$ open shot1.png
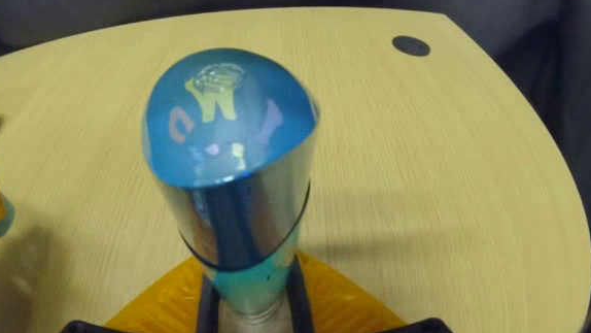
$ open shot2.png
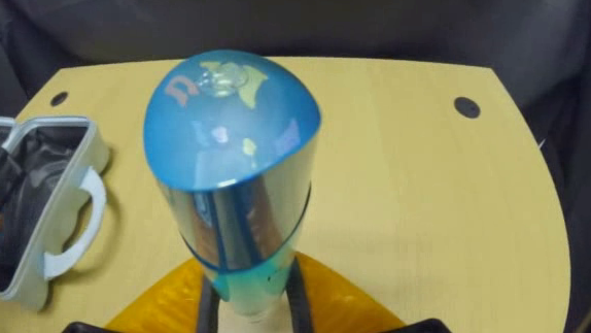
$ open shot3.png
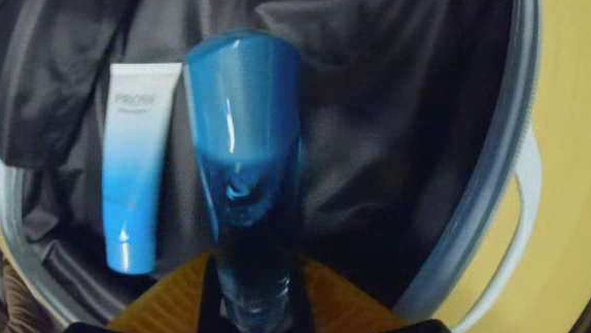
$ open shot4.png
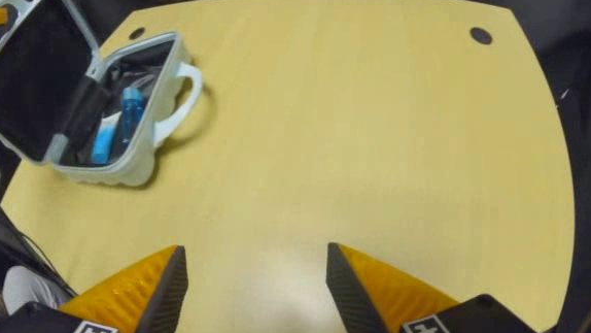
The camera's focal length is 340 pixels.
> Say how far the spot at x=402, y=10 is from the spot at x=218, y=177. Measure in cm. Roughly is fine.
49 centimeters
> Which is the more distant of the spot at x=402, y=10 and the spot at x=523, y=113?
the spot at x=402, y=10
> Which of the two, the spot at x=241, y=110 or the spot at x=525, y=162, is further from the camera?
the spot at x=241, y=110
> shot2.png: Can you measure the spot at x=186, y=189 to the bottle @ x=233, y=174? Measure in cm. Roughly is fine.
1 centimeter
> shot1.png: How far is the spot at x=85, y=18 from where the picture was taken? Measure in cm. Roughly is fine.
51 centimeters
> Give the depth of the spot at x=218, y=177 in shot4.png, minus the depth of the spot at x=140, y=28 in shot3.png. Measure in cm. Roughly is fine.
31 centimeters
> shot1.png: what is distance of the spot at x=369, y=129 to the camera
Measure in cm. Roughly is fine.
26 centimeters
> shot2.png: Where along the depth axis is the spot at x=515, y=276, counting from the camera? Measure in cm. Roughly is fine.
28 centimeters
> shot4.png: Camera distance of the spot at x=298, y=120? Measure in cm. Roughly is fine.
49 centimeters
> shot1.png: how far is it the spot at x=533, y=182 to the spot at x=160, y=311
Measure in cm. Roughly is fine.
27 centimeters
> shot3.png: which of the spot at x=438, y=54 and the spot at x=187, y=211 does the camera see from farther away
the spot at x=187, y=211
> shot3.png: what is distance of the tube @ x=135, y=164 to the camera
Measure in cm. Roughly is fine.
15 centimeters
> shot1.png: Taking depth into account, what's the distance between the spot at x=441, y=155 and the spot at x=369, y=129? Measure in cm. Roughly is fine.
6 centimeters
